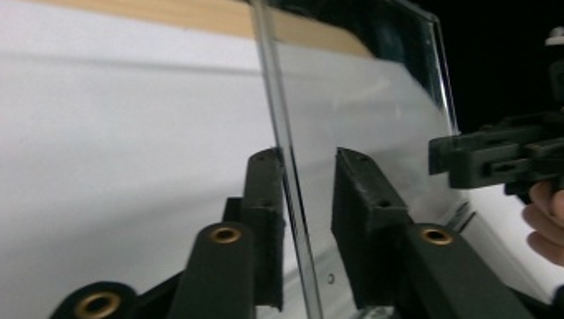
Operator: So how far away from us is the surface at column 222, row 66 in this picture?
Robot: The surface at column 222, row 66 sits 248 mm from the camera.
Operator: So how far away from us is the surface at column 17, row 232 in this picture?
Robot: The surface at column 17, row 232 sits 113 mm from the camera.
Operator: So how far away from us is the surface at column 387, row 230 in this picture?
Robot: The surface at column 387, row 230 sits 78 mm from the camera.
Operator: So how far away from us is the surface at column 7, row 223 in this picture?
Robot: The surface at column 7, row 223 sits 112 mm from the camera.
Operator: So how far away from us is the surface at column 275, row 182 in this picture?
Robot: The surface at column 275, row 182 sits 89 mm from the camera.
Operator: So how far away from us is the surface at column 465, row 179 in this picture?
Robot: The surface at column 465, row 179 sits 218 mm from the camera.
